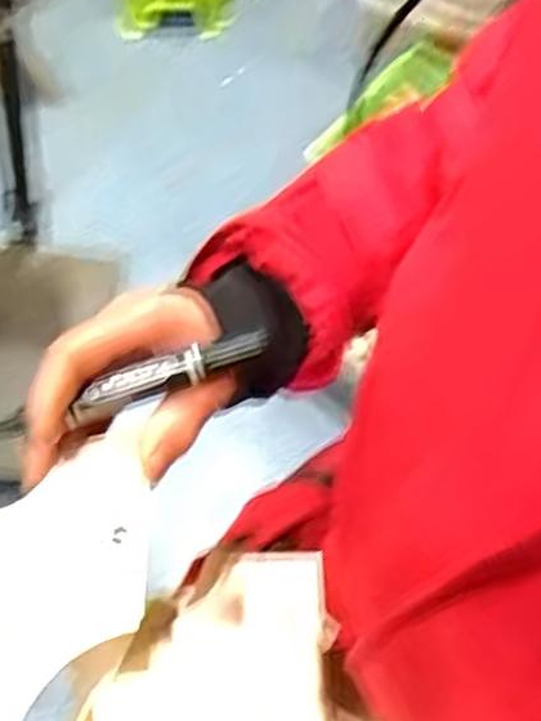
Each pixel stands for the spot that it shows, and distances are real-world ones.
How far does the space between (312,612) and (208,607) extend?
5.3 cm

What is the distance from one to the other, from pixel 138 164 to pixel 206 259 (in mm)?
1449

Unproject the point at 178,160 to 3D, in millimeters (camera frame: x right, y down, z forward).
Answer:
(-227, -458, 1856)

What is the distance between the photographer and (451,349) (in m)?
0.26

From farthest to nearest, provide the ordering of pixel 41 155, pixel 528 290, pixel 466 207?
pixel 41 155 → pixel 466 207 → pixel 528 290

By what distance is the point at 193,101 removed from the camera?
6.341 feet

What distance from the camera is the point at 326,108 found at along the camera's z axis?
2106 mm

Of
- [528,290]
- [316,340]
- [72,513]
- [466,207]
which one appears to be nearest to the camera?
[528,290]

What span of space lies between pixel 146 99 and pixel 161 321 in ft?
5.36

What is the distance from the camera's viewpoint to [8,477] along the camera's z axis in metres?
1.32

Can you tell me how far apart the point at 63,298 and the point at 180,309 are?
1.19 meters

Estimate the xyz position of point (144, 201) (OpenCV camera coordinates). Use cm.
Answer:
(-29.1, -35.0, 176.0)

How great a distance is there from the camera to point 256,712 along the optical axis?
0.35m

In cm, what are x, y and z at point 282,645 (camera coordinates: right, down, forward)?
(0.6, 14.4, 37.3)

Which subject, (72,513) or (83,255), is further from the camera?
(83,255)

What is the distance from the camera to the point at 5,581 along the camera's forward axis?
1.070 ft

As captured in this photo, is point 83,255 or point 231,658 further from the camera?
point 83,255

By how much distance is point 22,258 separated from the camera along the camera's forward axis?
1512mm

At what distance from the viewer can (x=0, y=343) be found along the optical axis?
4.581 feet

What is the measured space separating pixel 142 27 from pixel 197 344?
186.7 centimetres

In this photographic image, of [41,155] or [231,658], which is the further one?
[41,155]

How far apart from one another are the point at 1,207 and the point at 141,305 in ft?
4.16

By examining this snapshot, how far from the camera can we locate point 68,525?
337 mm
